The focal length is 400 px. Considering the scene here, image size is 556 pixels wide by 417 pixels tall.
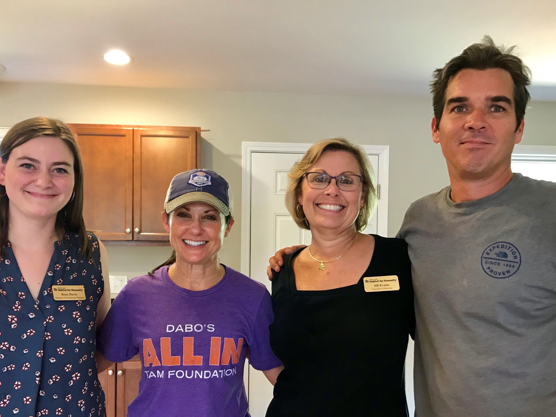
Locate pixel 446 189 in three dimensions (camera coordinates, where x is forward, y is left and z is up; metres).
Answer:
(1.49, -0.62, 0.07)

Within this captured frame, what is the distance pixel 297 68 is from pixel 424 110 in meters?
1.39

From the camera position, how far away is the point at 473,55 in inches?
52.3

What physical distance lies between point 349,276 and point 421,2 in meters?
1.50

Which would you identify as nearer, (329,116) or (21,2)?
(21,2)

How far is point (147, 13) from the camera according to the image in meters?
2.10

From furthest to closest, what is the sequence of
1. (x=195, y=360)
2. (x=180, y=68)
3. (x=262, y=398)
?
(x=262, y=398) → (x=180, y=68) → (x=195, y=360)

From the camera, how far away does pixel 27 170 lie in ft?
4.30

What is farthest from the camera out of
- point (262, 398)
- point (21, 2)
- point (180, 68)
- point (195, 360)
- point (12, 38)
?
point (262, 398)

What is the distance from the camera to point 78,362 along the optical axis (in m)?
1.32

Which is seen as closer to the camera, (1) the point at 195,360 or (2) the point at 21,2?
(1) the point at 195,360

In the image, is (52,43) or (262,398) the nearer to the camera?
(52,43)

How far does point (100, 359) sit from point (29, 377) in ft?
1.05

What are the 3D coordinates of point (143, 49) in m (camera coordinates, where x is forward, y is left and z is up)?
(2.56, 0.88, 1.03)

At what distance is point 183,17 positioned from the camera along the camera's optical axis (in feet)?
7.07

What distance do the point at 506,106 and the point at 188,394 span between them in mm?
1365

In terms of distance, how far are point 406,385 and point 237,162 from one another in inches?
96.6

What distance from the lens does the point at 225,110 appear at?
3409 mm

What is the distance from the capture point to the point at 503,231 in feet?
4.03

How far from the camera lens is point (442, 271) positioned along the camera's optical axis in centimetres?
131

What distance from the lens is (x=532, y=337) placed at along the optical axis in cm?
118

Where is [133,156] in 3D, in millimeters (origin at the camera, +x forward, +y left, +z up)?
(3061, 1126, 406)

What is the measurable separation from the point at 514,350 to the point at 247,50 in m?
2.20
